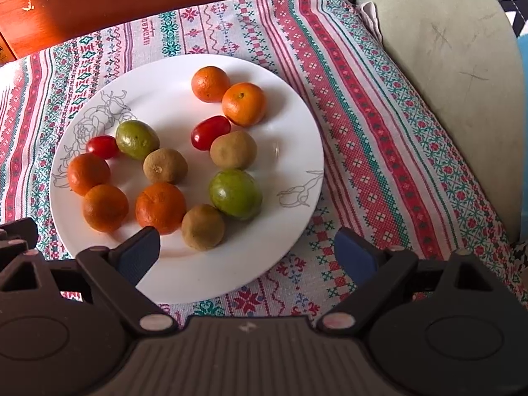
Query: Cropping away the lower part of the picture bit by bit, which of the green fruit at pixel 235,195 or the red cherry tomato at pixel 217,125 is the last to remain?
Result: the red cherry tomato
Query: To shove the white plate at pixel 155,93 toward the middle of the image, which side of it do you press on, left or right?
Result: left
